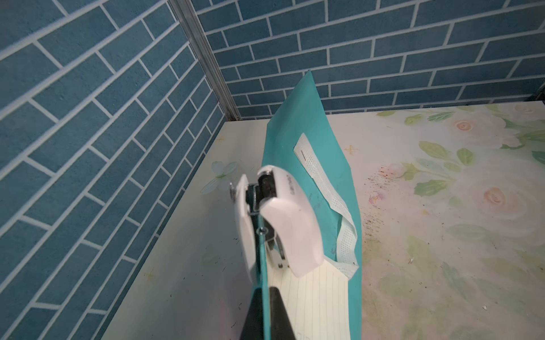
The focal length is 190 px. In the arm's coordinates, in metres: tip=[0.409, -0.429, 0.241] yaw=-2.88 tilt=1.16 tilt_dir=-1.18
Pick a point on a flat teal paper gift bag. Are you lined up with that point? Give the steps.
Flat teal paper gift bag: at (294, 126)
Where the gripper would land, going straight down: (266, 290)
Gap right in the picture ~ 0.024 m
Gap up in the picture ~ 0.130 m
Picture right, in the arm's axes = (cos(yaw), sin(yaw)) = (cos(-2.88), sin(-2.88)) = (-0.966, -0.259)
Picture up, in the arm's axes = (-sin(yaw), cos(yaw)) = (0.259, -0.966)
Move = gap right * picture right + gap up * picture up = 0.024 * (-0.966, -0.259) + 0.130 * (0.259, -0.966) = (0.010, -0.132) m
Target = tip + move = (0.409, -0.429) + (0.010, -0.132) = (0.419, -0.561) m
Distance to move = sqrt(0.010**2 + (-0.132)**2) = 0.132 m
Lined up (within 0.02 m)? 0.132 >= 0.02, so no
